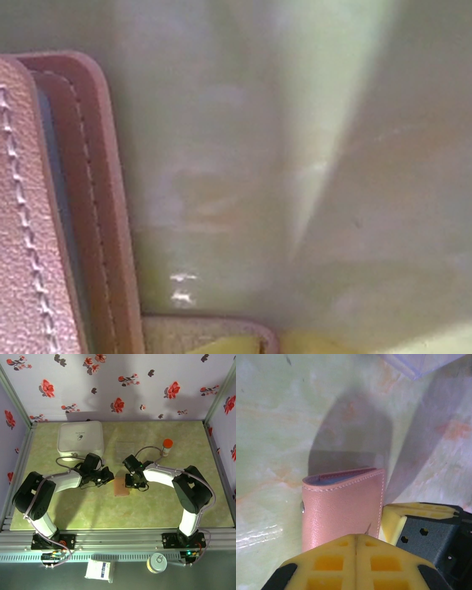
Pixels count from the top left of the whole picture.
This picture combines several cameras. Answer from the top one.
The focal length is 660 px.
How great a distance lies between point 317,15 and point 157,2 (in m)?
0.02

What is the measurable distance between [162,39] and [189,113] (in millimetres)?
11

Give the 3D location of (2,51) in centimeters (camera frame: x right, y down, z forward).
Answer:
(-3.3, -1.8, 9.3)

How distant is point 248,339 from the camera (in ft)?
0.29

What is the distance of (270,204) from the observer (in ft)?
0.30

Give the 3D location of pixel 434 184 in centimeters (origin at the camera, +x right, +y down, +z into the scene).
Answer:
(2.6, 0.1, 8.6)

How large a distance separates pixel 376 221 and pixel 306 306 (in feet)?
0.06

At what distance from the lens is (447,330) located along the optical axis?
92 mm

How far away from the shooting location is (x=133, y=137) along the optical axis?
3.65 inches

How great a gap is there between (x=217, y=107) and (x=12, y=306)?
0.04m

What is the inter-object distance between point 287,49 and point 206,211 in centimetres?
2.6

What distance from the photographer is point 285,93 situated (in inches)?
3.38

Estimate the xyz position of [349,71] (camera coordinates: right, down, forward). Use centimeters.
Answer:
(1.5, -1.4, 8.3)

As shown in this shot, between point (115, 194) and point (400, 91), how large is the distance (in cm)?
4.0

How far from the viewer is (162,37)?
8.7cm

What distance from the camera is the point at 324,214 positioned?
0.09 m

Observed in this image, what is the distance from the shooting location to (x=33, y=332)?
8.9 centimetres

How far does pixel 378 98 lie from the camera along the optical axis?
0.273 feet
